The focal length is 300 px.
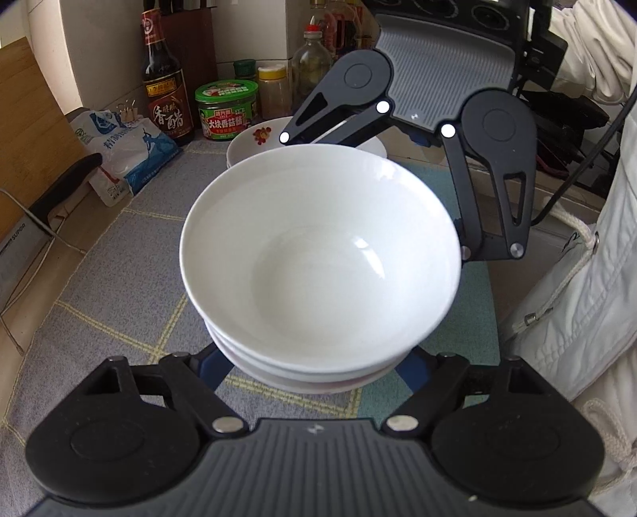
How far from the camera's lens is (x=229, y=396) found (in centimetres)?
18.8

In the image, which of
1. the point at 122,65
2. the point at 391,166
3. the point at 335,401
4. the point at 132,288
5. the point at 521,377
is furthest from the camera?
the point at 122,65

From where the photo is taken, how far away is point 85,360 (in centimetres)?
19.3

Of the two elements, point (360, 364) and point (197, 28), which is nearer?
point (360, 364)

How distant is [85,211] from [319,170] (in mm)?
385

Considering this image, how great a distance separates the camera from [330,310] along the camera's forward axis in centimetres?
13.3

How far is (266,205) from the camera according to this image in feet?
0.47

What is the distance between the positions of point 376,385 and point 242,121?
0.41 meters

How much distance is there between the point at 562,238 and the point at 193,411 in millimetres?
711

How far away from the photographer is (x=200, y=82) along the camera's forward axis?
41.8 centimetres

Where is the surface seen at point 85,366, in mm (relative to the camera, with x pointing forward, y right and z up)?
(189, -198, -87)

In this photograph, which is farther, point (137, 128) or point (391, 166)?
point (137, 128)

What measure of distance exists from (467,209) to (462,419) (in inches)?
4.07

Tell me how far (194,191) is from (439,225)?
313mm

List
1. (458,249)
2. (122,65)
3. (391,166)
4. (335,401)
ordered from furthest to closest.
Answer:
1. (122,65)
2. (335,401)
3. (391,166)
4. (458,249)

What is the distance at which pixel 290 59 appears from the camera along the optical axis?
449mm

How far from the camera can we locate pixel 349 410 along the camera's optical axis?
18.4 centimetres

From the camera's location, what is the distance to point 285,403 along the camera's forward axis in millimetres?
187

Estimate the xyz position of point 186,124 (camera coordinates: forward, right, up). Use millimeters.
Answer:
(414, -210, 233)

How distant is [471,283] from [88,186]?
1.748 feet

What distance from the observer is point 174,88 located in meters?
0.36

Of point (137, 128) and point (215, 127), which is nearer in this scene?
point (137, 128)

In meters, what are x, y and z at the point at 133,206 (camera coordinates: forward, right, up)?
(0.327, -0.234, 0.077)
